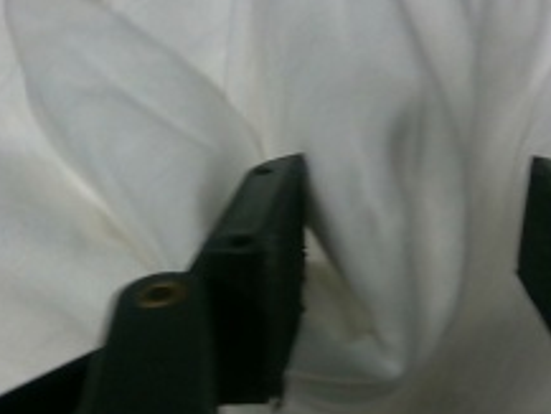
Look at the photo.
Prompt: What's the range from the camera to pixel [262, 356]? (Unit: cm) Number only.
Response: 7.8

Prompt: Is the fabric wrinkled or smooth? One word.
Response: Wrinkled

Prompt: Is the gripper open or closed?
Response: The gripper is open, with a wide gap between its fingers.

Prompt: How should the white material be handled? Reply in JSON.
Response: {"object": "white fabric", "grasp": "pinch a raised fold", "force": "gentle", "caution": "lift slowly to avoid snagging"}

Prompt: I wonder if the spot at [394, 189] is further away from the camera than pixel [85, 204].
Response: No

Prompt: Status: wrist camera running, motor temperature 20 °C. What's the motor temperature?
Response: 20 °C

